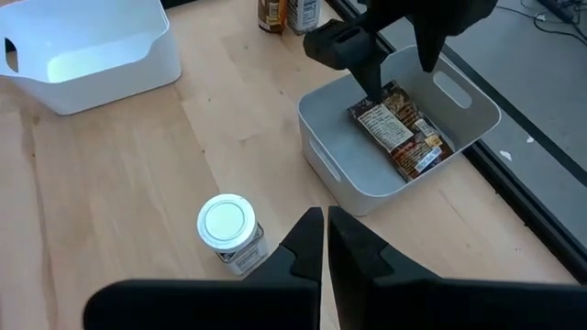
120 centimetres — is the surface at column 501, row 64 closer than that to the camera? no
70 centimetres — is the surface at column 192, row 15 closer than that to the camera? yes
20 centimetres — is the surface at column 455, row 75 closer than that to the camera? no
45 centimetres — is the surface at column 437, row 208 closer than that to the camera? yes
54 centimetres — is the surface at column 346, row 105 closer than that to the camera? yes
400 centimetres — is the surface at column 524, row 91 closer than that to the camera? yes
